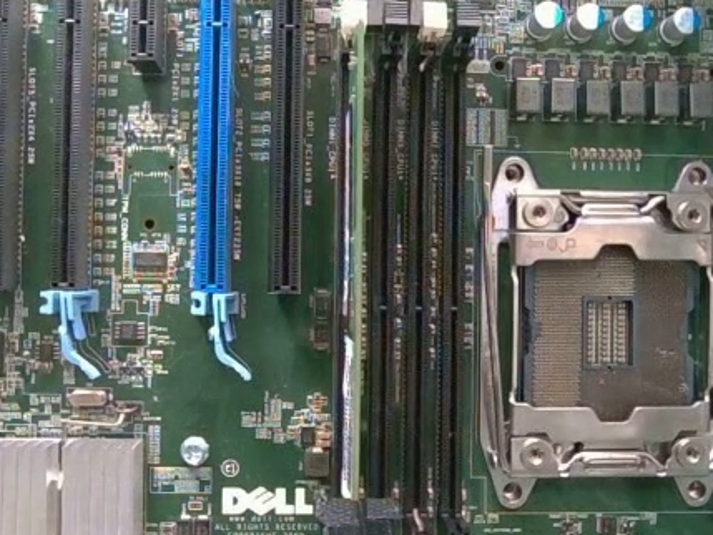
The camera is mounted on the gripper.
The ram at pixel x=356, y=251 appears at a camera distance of 18.3cm.
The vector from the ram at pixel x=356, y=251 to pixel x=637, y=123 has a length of 9.6cm.
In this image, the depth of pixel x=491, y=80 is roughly 19.9cm.
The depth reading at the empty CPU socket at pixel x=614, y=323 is 19.7cm.
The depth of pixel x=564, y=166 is 20.0cm.
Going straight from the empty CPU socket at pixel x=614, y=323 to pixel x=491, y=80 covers 8.1cm.
